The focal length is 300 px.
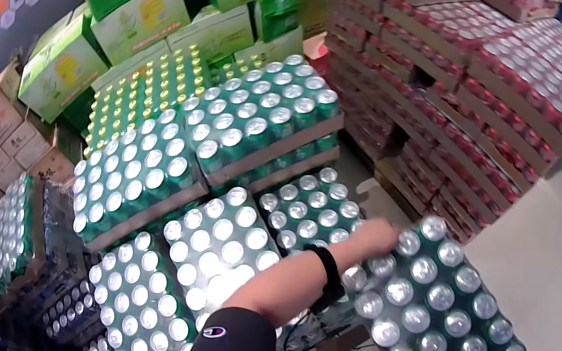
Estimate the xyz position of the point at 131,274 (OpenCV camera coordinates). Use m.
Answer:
(-0.407, 0.242, 0.687)

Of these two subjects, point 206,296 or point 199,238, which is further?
point 199,238

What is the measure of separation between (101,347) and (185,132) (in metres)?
0.841

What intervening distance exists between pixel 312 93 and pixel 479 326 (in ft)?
2.239

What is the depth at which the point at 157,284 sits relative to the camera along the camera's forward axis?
2.199 feet

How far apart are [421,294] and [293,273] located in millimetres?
304

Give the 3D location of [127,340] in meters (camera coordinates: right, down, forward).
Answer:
(-0.418, 0.394, 0.602)

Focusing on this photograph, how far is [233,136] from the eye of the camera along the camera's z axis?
0.710m

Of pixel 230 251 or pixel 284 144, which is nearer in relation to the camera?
pixel 230 251

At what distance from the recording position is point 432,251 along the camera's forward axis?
0.529 m

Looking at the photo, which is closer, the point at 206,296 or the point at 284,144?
the point at 206,296

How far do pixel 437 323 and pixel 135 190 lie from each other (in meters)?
0.750

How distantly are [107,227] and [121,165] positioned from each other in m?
0.168

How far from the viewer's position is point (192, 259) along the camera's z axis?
69.4 cm

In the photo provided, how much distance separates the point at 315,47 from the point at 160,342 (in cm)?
150.6

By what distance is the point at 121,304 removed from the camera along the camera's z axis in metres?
0.654

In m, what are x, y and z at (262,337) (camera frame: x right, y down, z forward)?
(-0.027, 0.183, 0.304)

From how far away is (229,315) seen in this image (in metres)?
0.307

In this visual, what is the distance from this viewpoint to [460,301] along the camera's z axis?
1.524 ft

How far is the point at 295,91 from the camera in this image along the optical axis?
0.793 m

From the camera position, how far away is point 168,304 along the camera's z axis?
644 mm
